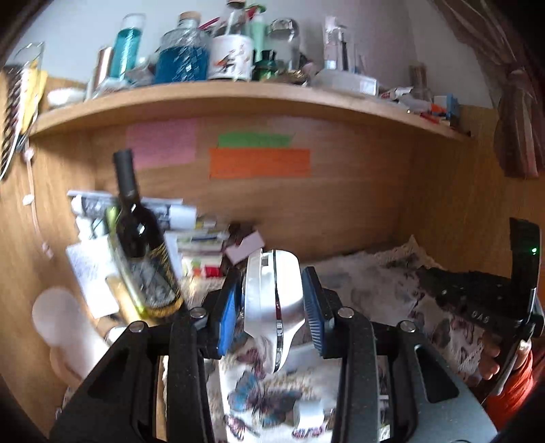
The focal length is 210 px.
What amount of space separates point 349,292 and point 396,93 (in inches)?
14.40

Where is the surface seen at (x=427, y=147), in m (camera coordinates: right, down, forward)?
(0.402, -0.189, 0.408)

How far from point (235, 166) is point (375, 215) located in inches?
15.49

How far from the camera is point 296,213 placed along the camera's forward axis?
1.555 feet

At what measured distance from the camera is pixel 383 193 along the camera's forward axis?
508 mm

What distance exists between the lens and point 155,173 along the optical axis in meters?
0.362

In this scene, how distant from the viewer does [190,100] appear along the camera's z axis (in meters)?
0.171

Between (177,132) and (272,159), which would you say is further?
(272,159)

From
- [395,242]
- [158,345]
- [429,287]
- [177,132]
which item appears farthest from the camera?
[395,242]

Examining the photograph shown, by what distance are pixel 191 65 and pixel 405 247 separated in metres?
0.620

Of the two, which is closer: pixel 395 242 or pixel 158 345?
pixel 158 345

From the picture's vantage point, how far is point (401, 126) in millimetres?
275

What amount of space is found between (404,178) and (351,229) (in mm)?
222

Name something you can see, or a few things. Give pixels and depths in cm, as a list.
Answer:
- butterfly-print cloth (259, 395): 20.1 cm

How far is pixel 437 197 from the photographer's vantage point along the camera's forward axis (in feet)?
1.309

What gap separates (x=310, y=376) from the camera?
0.228 metres

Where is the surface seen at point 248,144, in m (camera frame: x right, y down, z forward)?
(-0.048, -0.147, 0.386)

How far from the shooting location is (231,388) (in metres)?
0.205
